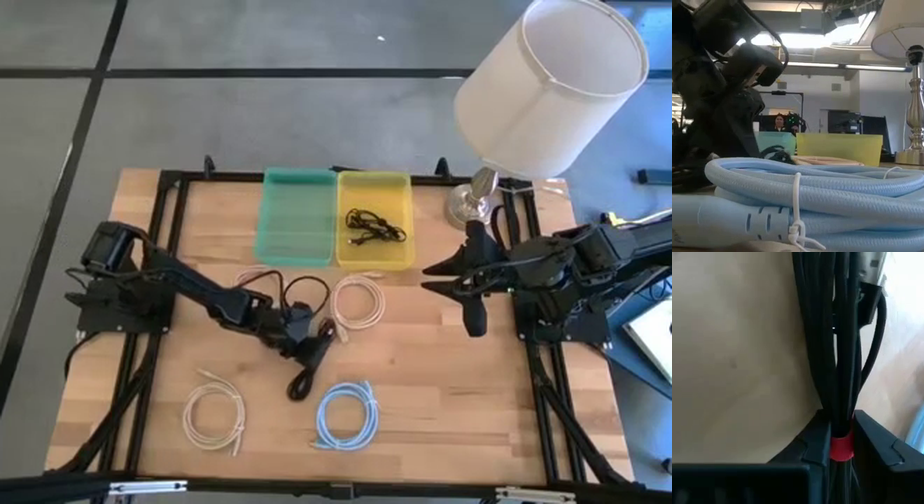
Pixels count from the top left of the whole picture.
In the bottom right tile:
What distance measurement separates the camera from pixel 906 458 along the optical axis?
0.194 feet

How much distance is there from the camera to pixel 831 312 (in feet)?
0.300

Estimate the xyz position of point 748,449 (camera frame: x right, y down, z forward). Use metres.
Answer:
(-0.019, 0.029, 0.092)

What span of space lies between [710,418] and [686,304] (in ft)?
0.125

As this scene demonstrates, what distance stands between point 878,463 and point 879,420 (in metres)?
0.105

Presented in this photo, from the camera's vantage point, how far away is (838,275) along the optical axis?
89 mm

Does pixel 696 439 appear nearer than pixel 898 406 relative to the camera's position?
Yes

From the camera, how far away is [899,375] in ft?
0.547

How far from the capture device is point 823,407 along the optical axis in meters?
0.098

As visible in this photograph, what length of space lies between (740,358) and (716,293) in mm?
23

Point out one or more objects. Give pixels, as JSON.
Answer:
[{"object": "red tie", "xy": [840, 449]}]

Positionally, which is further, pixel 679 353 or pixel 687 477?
pixel 679 353

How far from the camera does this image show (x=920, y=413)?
0.610ft

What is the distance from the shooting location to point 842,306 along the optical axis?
0.296 ft

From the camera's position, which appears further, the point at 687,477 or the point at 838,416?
the point at 838,416

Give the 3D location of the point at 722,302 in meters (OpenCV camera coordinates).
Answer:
(-0.025, -0.025, 0.078)

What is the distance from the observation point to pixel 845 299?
8.9 cm

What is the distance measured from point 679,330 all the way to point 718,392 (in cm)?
2.3
